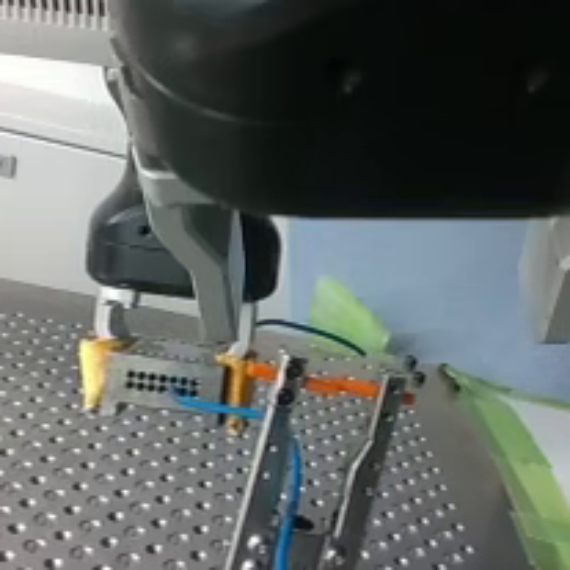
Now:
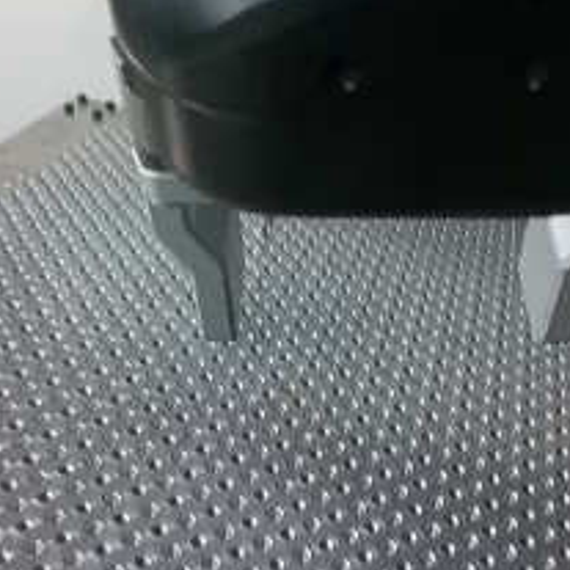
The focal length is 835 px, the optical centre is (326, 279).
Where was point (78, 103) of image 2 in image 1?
out of view
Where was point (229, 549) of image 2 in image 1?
out of view
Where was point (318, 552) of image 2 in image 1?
out of view
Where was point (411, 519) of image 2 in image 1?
out of view
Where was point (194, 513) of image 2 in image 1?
out of view
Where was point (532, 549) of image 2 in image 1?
out of view
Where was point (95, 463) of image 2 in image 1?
out of view
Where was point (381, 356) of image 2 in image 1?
out of view
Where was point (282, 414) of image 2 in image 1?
out of view
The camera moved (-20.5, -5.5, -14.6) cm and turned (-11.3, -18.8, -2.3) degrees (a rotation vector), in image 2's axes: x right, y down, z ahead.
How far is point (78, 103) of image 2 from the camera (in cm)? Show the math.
Match in image 1: out of view, so can't triangulate
Depth ≈ 85.9 cm
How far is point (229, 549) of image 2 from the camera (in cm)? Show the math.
Match in image 1: out of view, so can't triangulate
Depth ≈ 40.8 cm
